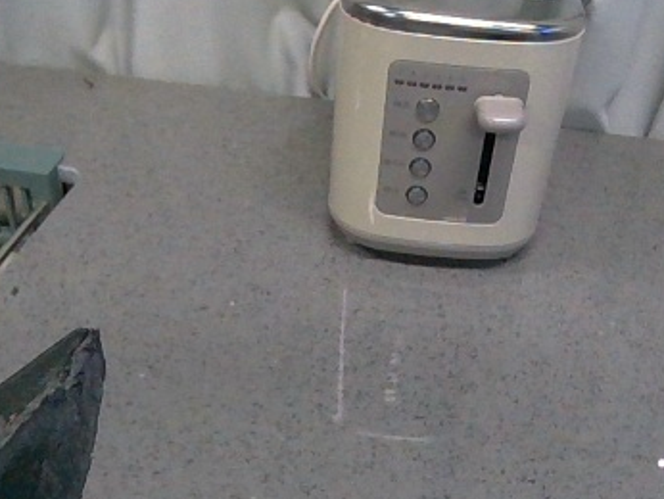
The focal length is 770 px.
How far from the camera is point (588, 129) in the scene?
714mm

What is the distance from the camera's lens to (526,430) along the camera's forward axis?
16.66 inches

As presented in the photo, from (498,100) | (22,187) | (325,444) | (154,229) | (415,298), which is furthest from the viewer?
(22,187)

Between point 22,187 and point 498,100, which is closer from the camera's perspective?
point 498,100

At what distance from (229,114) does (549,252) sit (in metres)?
0.33

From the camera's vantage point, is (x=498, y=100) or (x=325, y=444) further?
(x=498, y=100)

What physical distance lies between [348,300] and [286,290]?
0.135ft

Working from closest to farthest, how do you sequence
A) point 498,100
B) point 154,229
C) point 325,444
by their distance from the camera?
point 325,444 → point 498,100 → point 154,229

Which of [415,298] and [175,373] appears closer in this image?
[175,373]

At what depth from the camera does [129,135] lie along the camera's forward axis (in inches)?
26.63

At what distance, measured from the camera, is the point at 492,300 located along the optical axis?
512 millimetres

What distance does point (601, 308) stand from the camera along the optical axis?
0.51 meters

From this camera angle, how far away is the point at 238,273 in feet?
1.71

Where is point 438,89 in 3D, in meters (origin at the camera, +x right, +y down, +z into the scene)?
(0.063, -0.095, 0.449)

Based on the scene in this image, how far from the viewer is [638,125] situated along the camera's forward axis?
71.3cm

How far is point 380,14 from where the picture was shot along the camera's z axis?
0.44 metres

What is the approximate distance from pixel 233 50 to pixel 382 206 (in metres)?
0.32

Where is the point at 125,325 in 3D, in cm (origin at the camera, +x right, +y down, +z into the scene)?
(-12.6, 4.6, 47.4)

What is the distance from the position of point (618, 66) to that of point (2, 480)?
2.231 feet

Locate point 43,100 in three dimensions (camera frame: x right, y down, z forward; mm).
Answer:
(-275, -142, 726)

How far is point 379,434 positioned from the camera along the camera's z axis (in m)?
0.41

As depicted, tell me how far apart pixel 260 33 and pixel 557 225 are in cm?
33.9

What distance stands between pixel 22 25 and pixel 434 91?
50.4 centimetres
